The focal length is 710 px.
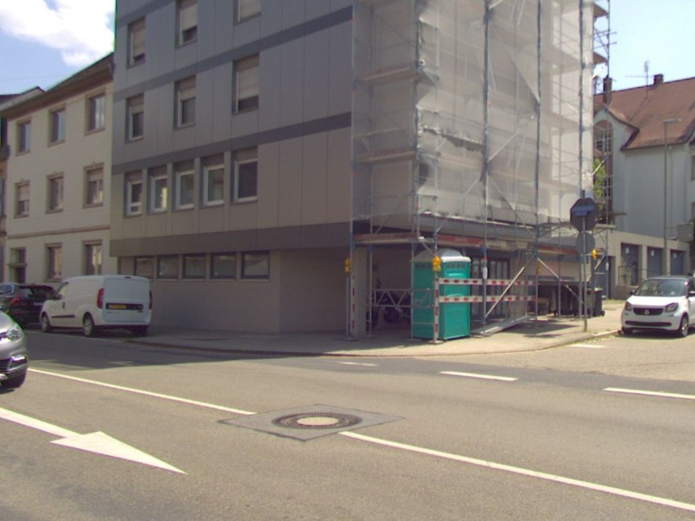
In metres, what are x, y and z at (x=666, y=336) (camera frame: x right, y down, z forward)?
(8.48, 1.97, 18.10)

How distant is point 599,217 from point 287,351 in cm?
922

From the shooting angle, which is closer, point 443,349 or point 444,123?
point 443,349

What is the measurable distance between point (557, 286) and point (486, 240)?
6002 millimetres

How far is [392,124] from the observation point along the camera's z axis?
17.2 meters

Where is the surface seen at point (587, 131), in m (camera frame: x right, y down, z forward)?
(7.82, -4.09, 22.50)

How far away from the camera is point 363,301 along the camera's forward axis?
18923mm

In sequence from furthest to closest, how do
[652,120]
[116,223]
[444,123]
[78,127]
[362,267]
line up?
[652,120], [78,127], [116,223], [362,267], [444,123]

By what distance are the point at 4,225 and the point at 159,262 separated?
608 inches

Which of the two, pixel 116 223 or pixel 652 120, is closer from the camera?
pixel 116 223

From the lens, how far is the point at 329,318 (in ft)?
70.0

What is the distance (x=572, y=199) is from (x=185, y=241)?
12723 mm

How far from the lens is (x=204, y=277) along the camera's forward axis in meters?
24.3

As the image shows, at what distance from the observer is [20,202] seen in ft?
121

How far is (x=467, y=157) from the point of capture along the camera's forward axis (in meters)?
18.0

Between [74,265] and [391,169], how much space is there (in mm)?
18645

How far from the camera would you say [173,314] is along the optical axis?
84.2 ft

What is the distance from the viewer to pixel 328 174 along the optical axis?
19044 millimetres

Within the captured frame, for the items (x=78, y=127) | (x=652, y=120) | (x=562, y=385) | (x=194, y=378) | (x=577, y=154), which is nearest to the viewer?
(x=562, y=385)

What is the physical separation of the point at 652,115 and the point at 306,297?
3653cm

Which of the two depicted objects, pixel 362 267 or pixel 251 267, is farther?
pixel 251 267

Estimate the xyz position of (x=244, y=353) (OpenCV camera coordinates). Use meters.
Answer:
(-2.22, 1.99, 15.99)

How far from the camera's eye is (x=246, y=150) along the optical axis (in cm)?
2227
